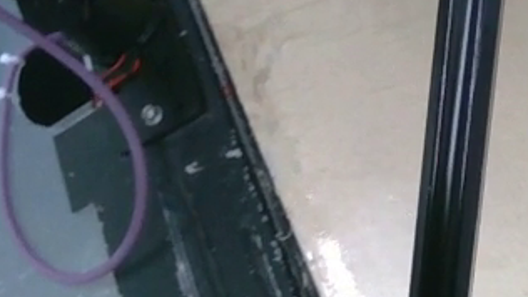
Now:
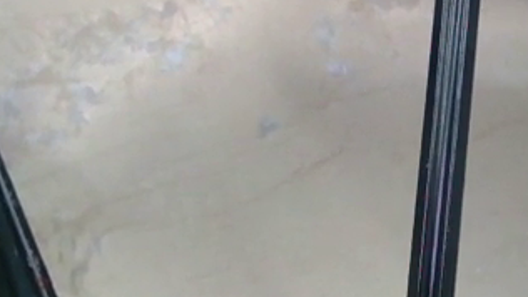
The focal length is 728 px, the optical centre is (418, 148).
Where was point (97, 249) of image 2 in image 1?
[278, 57]
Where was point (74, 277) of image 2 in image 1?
[256, 85]
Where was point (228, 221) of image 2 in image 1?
[407, 32]
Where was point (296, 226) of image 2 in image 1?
hidden
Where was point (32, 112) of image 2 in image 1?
out of view
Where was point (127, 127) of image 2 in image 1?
out of view
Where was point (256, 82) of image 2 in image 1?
out of view
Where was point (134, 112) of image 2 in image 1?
out of view
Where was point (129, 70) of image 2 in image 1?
out of view
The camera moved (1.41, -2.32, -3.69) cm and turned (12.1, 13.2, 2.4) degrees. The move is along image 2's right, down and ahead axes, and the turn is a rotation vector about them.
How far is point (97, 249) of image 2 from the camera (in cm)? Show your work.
Same point in image 1: (278, 57)
Lens distortion: small
With the camera's turn undone = (278, 57) rotated by (-12.1, -13.2, -2.4) degrees = (92, 221)
Parallax in y = 221 − 249 = -28 px
Pixels from centre = 221 − 148 = 73 px
Depth = (focal length × move down − pixels from centre × move ahead) ÷ parallax = (728 × (-2.32) − 73 × (-3.69)) ÷ (-28) = (-1688.96 − (-269.37)) ÷ (-28) = -1419.59 ÷ (-28) = 50.7 cm
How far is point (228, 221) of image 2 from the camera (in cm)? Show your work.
Same point in image 1: (407, 32)
Lens distortion: small
With the camera's turn undone = (407, 32) rotated by (-12.1, -13.2, -2.4) degrees = (234, 190)
Parallax in y = 190 − 221 = -31 px
Pixels from centre = 190 − 148 = 42 px
Depth = (focal length × move down − pixels from centre × move ahead) ÷ parallax = (728 × (-2.32) − 42 × (-3.69)) ÷ (-31) = (-1688.96 − (-154.98)) ÷ (-31) = -1533.98 ÷ (-31) = 49.5 cm
